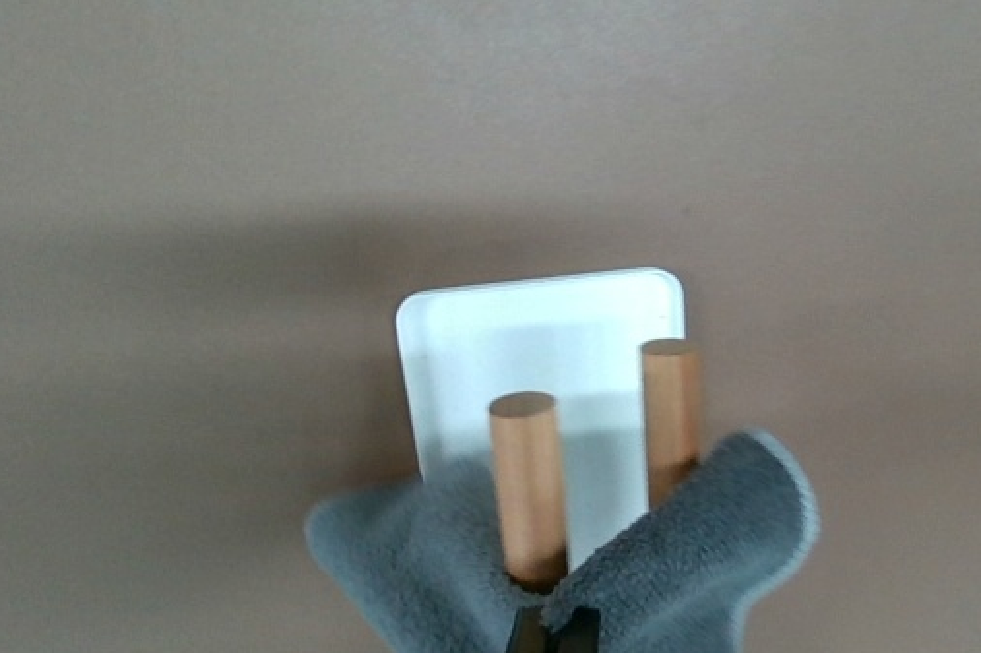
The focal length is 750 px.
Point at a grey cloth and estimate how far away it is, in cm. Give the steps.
Location: (413, 553)
Edge pixels: (367, 618), (791, 571)
Size in the image = sqrt((791 - 367)**2 + (618 - 571)**2) = 427 px
True size ~ 12.0 cm
Distance from the camera = focal length * true size / size in the image = 750 * 12.0 / 427 = 21.1 cm
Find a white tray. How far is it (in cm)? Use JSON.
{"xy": [565, 336], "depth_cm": 28.3}
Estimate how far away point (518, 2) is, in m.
0.248
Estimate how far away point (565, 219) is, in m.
0.273
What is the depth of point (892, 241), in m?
0.301
